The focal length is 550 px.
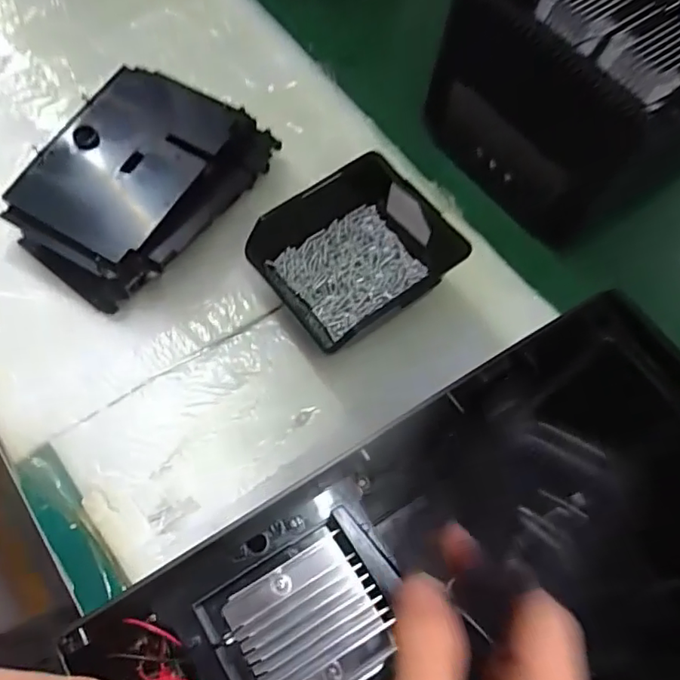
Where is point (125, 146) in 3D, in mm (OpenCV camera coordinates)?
(-180, -160, 468)

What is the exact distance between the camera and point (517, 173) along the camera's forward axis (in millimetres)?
515

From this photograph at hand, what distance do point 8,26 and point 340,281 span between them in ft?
1.52

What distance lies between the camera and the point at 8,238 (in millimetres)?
473

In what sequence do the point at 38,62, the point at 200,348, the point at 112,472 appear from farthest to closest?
the point at 38,62 → the point at 200,348 → the point at 112,472

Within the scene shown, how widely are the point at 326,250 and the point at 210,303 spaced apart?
0.11m

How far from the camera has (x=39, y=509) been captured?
0.39 m

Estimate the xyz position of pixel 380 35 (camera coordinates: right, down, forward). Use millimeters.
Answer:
(65, -525, 1036)

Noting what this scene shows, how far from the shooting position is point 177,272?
1.537 ft

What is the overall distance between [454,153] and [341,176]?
14.8cm

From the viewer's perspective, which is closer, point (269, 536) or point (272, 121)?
point (269, 536)

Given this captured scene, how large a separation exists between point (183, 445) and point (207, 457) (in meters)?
0.02

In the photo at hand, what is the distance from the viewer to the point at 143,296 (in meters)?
0.46

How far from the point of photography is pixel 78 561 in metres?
0.38

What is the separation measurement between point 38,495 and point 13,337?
0.14 meters

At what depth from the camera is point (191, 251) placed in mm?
477

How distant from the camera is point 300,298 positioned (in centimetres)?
45.6

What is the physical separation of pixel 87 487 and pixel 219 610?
0.556ft

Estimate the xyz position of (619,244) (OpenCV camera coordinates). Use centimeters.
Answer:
(36.1, -12.0, 76.9)

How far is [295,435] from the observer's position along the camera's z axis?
421mm

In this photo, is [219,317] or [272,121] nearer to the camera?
[219,317]

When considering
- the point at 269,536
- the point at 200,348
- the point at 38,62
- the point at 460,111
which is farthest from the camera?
the point at 38,62

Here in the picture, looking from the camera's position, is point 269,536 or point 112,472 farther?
point 112,472
